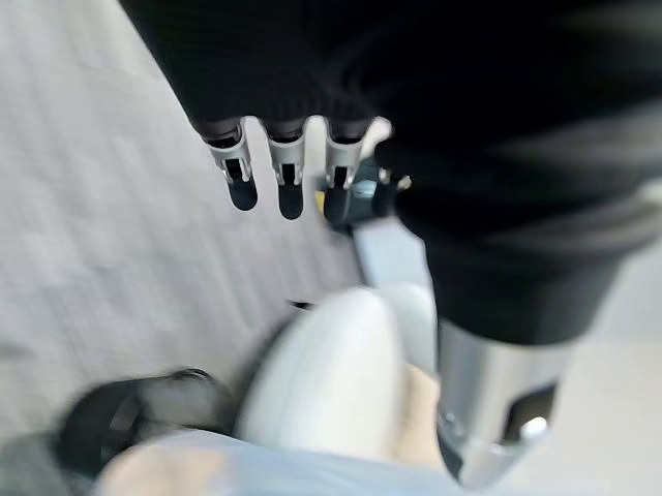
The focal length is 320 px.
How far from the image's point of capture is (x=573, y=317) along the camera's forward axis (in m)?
0.071

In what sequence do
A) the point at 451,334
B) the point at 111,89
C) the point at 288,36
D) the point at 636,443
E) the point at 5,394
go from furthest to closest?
the point at 636,443
the point at 111,89
the point at 5,394
the point at 451,334
the point at 288,36

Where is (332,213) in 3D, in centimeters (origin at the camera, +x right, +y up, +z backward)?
(-0.4, 3.7, -22.5)

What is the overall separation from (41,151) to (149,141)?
235 millimetres

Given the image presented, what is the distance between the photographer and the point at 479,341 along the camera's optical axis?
80 millimetres

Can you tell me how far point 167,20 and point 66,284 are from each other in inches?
29.27

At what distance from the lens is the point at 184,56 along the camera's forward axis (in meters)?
0.071

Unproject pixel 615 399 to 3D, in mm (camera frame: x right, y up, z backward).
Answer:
(992, -475, -1151)

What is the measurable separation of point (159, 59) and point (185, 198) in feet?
2.916

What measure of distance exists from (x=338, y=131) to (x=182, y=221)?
2.810 ft

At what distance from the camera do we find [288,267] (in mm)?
1215

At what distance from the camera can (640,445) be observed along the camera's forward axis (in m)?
0.990

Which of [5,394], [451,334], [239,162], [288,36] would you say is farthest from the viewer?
[5,394]

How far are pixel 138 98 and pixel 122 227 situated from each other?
1.093 feet

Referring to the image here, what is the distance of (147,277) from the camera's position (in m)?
0.757

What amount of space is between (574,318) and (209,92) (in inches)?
4.06

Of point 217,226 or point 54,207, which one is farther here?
point 217,226

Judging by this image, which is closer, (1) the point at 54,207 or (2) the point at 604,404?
(1) the point at 54,207

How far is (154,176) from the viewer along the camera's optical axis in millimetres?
805

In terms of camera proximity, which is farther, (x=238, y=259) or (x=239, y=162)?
(x=238, y=259)

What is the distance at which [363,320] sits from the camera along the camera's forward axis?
34.12 inches

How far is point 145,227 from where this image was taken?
0.770 meters

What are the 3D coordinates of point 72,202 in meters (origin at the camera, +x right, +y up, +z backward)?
(-0.528, 0.128, -0.647)
